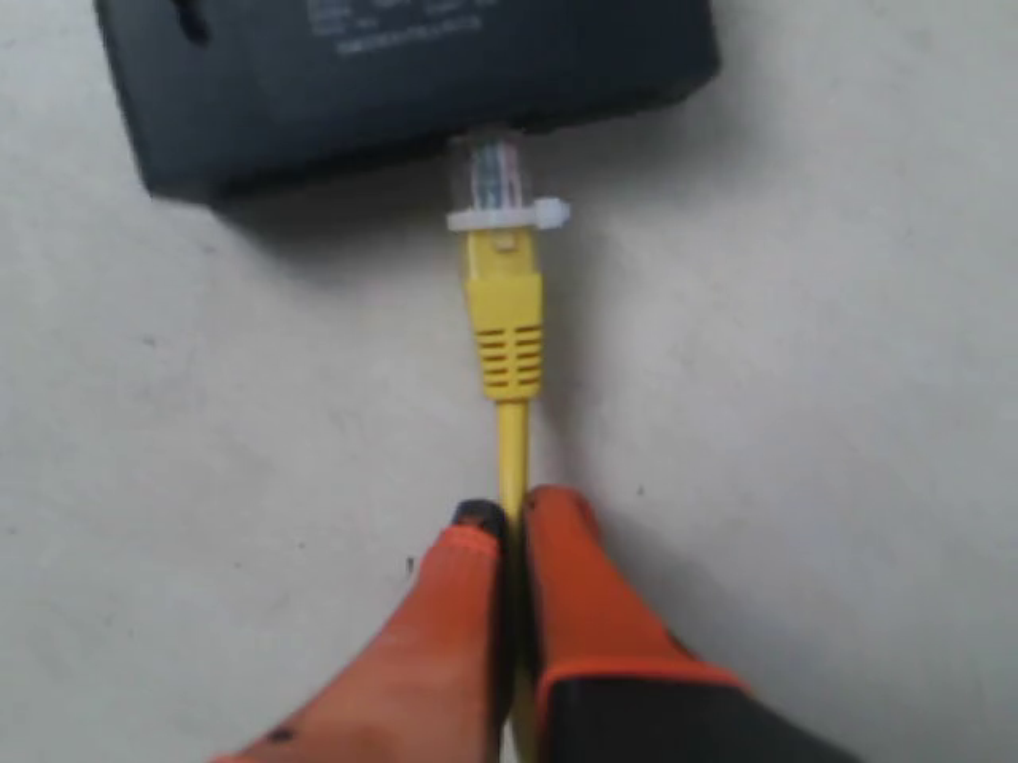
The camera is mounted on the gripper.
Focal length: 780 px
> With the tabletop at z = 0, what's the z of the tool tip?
about 0.018 m
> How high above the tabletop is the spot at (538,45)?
about 0.025 m
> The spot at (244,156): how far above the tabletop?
about 0.024 m
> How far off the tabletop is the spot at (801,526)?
about 0.000 m
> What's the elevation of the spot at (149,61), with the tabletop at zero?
about 0.024 m
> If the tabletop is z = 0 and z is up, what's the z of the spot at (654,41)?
about 0.025 m
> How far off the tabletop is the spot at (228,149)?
about 0.024 m
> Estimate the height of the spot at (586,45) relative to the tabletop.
about 0.025 m
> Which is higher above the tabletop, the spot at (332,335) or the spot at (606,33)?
the spot at (606,33)
